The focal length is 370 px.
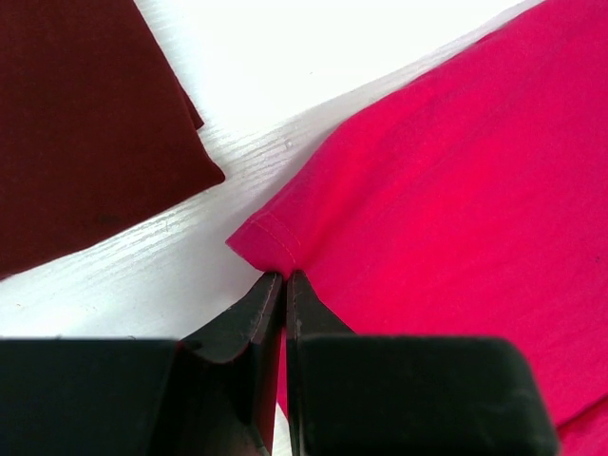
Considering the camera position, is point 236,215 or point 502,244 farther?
point 502,244

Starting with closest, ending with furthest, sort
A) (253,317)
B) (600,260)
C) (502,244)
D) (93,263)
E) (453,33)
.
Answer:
(253,317) → (93,263) → (453,33) → (502,244) → (600,260)

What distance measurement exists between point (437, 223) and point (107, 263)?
7.32 inches

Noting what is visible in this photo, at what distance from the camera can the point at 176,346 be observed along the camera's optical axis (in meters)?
0.03

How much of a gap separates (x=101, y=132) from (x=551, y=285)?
0.29 m

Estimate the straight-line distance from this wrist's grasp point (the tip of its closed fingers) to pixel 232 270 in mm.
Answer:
63

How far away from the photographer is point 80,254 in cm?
18.5

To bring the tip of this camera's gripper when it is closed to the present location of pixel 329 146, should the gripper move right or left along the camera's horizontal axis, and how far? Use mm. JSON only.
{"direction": "right", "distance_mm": 20}

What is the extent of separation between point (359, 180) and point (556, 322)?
0.18 meters

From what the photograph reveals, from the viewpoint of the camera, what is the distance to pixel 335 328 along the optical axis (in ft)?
0.28

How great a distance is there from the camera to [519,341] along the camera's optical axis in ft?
0.82

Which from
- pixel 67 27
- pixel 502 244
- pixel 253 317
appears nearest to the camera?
pixel 253 317

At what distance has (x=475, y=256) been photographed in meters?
0.23

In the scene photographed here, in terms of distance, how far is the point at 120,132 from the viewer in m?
0.16

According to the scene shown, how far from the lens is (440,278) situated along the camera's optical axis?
0.751ft

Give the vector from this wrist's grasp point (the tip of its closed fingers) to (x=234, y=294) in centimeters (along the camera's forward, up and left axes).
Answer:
(5.6, -1.6, 3.1)

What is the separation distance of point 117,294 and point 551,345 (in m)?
0.28

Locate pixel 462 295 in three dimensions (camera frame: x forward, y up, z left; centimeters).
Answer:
(23.4, -3.9, -10.3)

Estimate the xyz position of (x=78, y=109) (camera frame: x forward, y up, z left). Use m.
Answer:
(0.153, 0.052, 0.092)

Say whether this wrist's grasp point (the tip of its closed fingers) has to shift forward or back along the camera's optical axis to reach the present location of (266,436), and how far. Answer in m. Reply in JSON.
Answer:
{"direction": "back", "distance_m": 0.076}

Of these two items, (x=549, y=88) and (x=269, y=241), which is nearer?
(x=269, y=241)

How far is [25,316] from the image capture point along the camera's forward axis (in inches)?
7.19

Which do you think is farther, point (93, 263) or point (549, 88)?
point (549, 88)

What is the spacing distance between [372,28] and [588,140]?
16.6cm

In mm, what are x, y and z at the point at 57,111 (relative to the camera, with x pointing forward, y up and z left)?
(151, 50, 100)

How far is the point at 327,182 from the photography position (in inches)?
7.43
